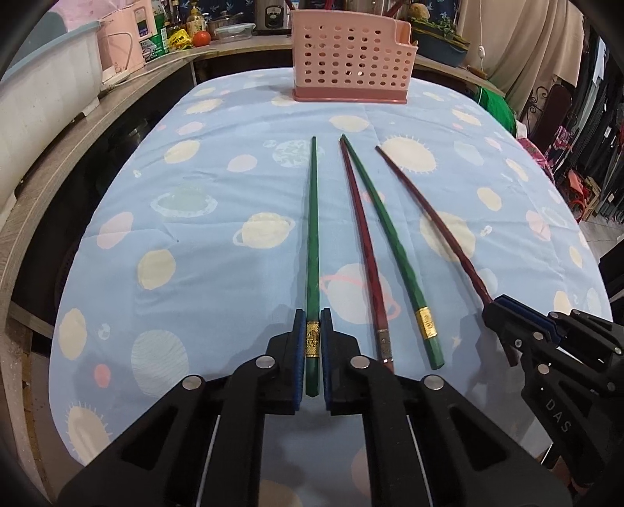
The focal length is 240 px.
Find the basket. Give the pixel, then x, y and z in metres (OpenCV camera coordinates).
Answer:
(351, 66), at (0.054, -0.263, 0.259)

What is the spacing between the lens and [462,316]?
5.47 inches

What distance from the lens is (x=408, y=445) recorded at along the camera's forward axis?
0.038 m

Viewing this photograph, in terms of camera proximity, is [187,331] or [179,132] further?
[179,132]

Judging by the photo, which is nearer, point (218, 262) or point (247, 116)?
point (218, 262)

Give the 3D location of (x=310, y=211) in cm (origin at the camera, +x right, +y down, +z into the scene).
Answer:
(-0.2, -3.1, 18.1)

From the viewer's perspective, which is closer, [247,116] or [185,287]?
[185,287]

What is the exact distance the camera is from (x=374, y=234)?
173mm

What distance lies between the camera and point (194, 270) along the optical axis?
0.154 m

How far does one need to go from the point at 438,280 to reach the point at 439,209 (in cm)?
7.2

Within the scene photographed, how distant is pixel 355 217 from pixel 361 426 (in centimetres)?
14.6

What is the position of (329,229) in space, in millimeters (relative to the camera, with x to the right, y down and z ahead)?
(12, -17, 175)

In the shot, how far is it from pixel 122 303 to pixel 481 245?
29.7 cm

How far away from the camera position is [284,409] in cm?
6.2

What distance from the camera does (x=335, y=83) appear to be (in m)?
0.283

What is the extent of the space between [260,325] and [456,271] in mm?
144

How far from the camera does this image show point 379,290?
0.482ft

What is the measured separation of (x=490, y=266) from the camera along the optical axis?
16.0 centimetres
